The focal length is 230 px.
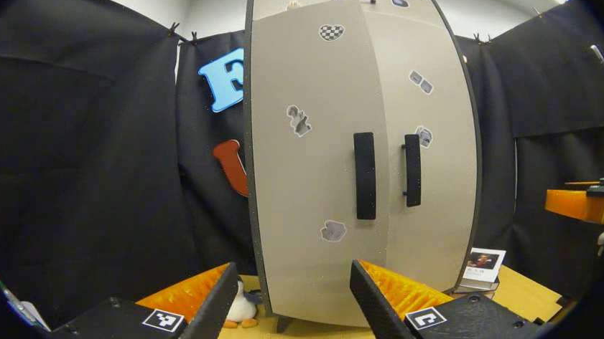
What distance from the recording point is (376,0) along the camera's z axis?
1.302ft

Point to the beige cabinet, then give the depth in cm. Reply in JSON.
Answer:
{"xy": [359, 118], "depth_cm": 35.1}

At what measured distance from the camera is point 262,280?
452 mm

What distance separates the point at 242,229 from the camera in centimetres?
106.9

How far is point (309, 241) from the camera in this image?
40.1 cm

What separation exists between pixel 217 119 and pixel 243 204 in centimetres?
46.6

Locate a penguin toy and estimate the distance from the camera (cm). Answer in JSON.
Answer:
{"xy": [242, 308], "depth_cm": 58.2}

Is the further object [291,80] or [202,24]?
[202,24]

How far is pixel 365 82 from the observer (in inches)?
13.43

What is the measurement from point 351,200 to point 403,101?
21.5cm

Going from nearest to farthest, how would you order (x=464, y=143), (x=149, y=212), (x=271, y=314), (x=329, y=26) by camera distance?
(x=329, y=26), (x=464, y=143), (x=271, y=314), (x=149, y=212)

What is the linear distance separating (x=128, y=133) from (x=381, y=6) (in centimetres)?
90.9

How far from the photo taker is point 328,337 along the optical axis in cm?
47.0

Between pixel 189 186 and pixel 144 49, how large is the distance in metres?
0.74

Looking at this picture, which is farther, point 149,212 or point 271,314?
point 149,212

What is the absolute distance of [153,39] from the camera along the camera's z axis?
2.203 feet

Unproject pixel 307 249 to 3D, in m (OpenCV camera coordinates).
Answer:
(0.009, 0.168, 0.405)

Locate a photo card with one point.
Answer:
[483, 264]

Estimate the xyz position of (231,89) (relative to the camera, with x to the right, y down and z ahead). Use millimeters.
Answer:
(-322, -413, 974)

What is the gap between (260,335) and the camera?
0.49 meters
